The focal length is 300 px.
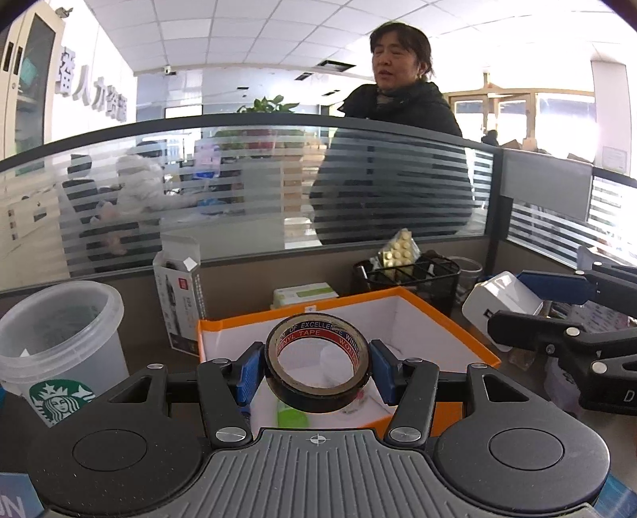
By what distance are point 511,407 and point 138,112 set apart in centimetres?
505.2

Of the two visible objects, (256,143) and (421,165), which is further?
(421,165)

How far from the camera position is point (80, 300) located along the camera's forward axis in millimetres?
239

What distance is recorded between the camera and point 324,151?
17.54 inches

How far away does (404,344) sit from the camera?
42.1 cm

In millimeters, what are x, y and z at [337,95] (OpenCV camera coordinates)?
(326, -2879, 4658)

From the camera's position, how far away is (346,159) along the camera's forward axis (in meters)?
0.464

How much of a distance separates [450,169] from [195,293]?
1.702ft

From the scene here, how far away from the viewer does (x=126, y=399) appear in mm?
68

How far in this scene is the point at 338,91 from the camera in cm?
461.0

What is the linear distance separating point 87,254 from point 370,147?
1.600 feet

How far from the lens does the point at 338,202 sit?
0.486 meters

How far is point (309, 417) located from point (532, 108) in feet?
14.563

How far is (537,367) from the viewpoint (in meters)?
0.372

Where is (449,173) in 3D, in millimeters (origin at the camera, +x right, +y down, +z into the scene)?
(268, -178, 550)

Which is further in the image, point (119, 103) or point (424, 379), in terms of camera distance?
point (119, 103)

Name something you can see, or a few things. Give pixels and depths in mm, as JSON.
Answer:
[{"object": "orange box", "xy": [445, 318], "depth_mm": 339}]

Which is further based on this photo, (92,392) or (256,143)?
(256,143)
